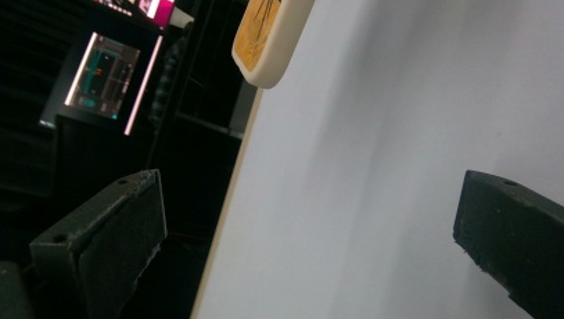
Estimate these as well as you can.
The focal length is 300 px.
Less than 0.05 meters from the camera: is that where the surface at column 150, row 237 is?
Nope

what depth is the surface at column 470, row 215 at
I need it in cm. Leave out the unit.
7.5

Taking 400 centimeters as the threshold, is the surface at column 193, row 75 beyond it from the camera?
Nope

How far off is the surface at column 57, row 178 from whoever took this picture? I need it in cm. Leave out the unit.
145.7

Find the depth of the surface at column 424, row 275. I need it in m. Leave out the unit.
0.148

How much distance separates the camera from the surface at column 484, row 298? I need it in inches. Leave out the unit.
4.8

